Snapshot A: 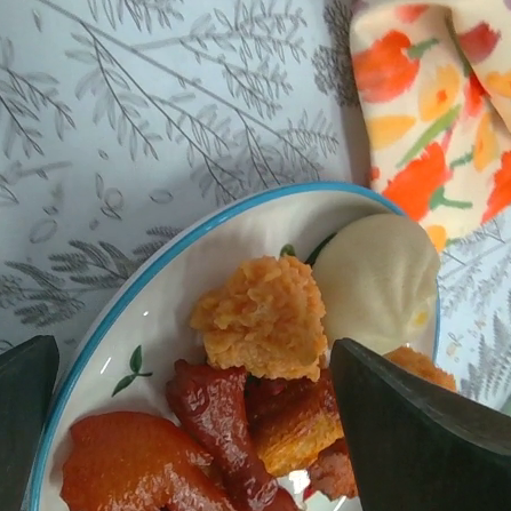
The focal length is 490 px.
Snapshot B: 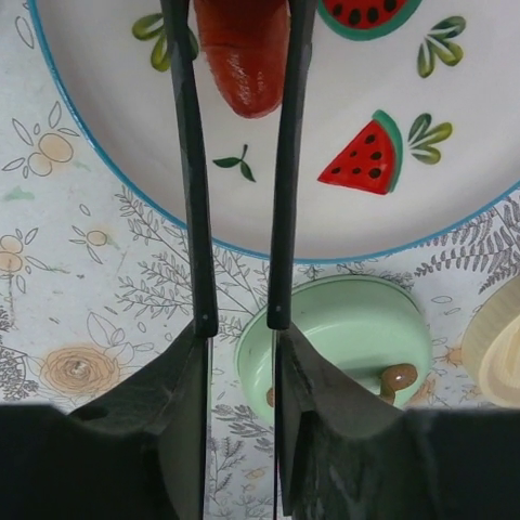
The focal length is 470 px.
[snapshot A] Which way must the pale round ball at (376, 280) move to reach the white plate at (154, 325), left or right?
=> left
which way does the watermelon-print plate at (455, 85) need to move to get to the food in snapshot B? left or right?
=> left
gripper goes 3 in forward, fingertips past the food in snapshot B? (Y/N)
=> Y
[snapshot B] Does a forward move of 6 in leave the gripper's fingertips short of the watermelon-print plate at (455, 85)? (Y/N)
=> N
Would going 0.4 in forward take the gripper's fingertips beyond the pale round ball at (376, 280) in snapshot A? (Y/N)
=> N
